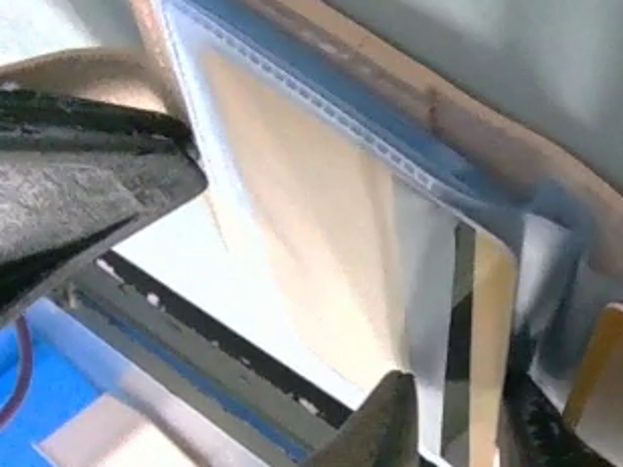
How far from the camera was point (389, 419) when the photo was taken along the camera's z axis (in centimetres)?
11.4

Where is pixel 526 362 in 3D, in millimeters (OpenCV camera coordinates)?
(31, 19, 123)

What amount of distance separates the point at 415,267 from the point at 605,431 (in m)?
0.04

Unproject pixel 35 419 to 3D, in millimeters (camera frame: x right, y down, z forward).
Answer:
(-204, 142, 692)

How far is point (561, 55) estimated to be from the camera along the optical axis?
3.41 inches

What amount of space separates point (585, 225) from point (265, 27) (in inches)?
1.91

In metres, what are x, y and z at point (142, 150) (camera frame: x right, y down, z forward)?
(-0.027, -0.014, 0.155)

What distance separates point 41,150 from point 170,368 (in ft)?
0.80

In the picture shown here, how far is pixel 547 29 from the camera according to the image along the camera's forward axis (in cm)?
8.6

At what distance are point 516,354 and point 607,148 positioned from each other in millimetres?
40

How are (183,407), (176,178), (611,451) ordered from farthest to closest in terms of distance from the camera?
(183,407), (176,178), (611,451)

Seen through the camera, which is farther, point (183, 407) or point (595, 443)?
point (183, 407)

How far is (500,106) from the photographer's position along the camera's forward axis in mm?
100

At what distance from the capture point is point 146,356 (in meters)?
0.40

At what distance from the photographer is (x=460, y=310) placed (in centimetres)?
12.3

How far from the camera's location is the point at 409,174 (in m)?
0.11

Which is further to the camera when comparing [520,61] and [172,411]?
[172,411]

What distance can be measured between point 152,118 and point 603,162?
0.299 feet

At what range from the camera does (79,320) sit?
0.46m

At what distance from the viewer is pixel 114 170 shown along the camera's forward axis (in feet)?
0.51

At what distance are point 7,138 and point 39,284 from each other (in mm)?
31

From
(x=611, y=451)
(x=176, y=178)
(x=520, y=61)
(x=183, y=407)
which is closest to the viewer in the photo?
(x=520, y=61)

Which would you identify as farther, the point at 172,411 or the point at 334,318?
the point at 172,411
